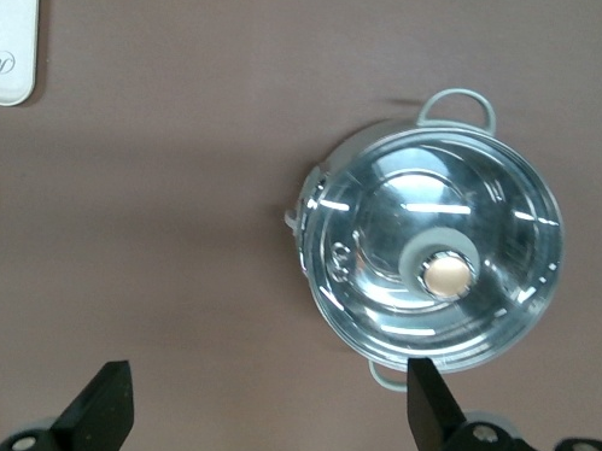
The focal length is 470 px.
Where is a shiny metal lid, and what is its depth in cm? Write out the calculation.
Pixel: (431, 234)
Endpoints: (316, 301), (544, 185)
Span in pixels = √((544 − 316)² + (301 − 185)²) = 256 px
Actual span ≈ 23.8 cm
Depth = focal length × actual span / span in pixels = 470 × 23.8 / 256 = 43.7 cm
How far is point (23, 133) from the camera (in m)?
0.564
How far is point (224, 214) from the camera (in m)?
0.574
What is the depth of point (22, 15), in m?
0.536
